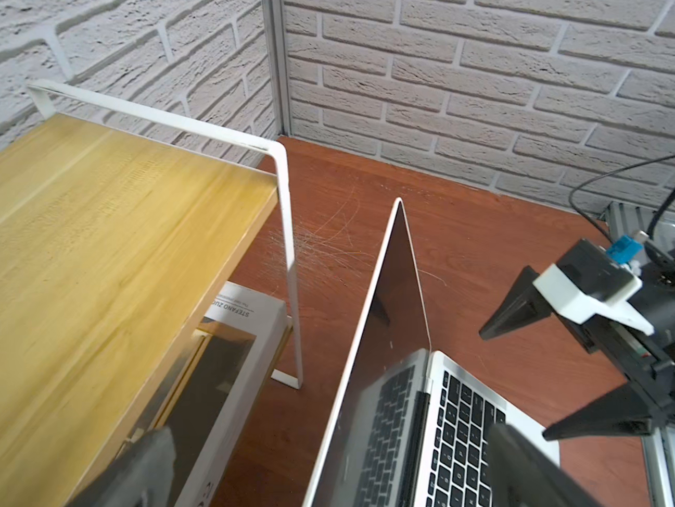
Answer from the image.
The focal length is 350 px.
Operator: Tell me how far it is between the surface at column 209, row 64 and the white box seen at column 228, row 367.
Robot: 456mm
Operator: What's the z-distance of the white box seen at column 228, row 367 from the camera?
Robot: 300mm
Operator: Given the surface at column 339, row 73 and the surface at column 232, row 73, return the one farther from the camera.
Robot: The surface at column 339, row 73
Operator: does the camera sit more than 900mm from the surface at column 209, row 64
Reply YES or NO.
Robot: NO
Operator: Between the surface at column 517, row 58 and the surface at column 29, row 407, what's the distance?
Robot: 723mm
